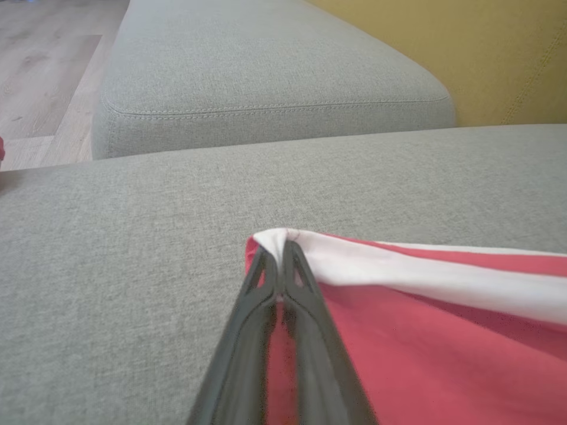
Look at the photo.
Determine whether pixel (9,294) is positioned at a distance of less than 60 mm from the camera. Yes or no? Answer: no
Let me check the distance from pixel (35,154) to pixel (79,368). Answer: The distance of pixel (35,154) from pixel (79,368) is about 992 mm.
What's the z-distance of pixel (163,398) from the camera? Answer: The distance from the camera to pixel (163,398) comes out to 88 mm.
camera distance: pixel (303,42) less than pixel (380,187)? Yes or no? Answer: no
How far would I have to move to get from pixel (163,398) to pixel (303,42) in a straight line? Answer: The distance from pixel (163,398) to pixel (303,42) is 508 mm.
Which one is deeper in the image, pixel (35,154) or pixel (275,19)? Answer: Of pixel (275,19) and pixel (35,154), the camera is farther from pixel (35,154).
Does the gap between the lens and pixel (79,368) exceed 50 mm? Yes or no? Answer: yes
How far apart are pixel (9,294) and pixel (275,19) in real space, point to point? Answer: The estimated distance from pixel (275,19) to pixel (9,294) is 614 mm.
